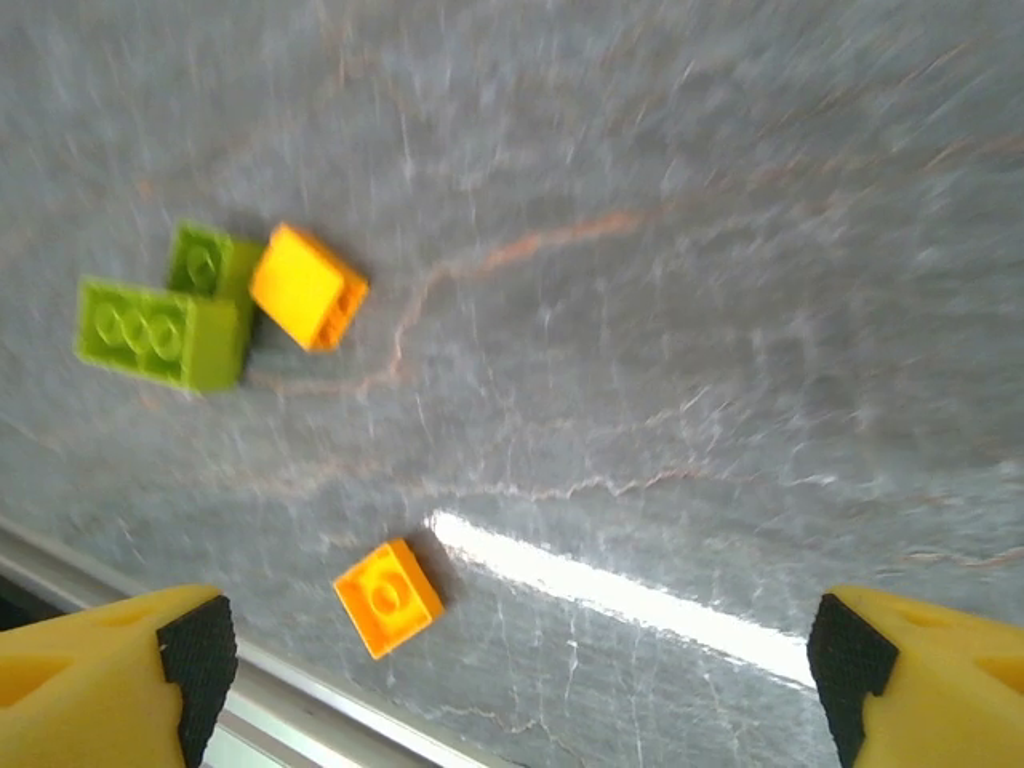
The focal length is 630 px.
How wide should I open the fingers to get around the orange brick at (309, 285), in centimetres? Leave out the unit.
4.2
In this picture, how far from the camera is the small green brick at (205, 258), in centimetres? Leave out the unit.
24.9
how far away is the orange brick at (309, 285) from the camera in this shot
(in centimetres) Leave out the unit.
23.4
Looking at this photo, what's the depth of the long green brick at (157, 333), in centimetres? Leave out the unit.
22.9
